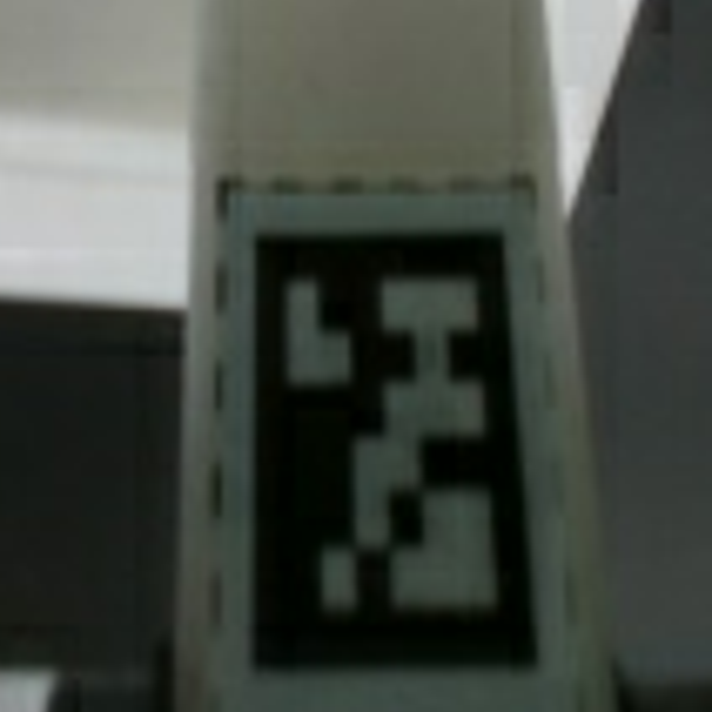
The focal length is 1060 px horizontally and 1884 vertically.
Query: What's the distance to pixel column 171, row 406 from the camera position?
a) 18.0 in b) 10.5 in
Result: b
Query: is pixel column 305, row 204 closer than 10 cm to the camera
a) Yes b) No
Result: a
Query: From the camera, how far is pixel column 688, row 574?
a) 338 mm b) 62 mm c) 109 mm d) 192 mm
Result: a
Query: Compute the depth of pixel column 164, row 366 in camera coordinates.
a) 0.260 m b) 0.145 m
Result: a
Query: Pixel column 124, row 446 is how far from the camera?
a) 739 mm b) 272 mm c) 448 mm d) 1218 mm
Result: b
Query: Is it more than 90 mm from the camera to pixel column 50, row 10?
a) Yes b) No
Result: a
